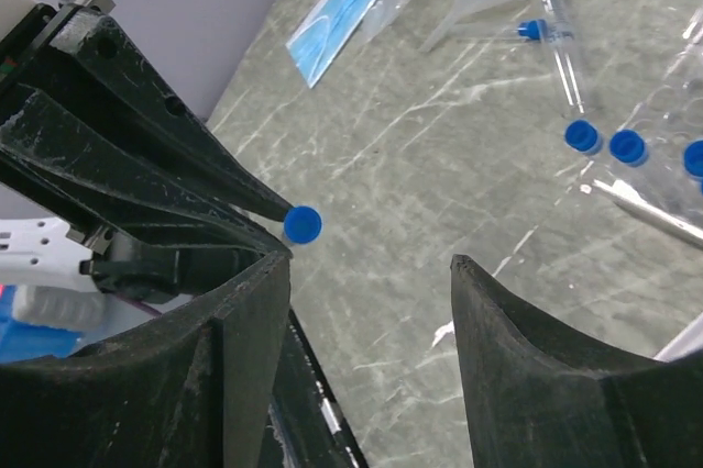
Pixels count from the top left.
<question>With the gripper fingers opening to 1.1 inches, is the blue-capped test tube at <301, 226> narrow enough to fit between them?</question>
<answer>Yes.</answer>
<question>To get the blue-capped test tube at <301, 226> over to the blue mask at <318, 40>, would it have to move closer to the camera or farther from the camera?</question>
<answer>farther</answer>
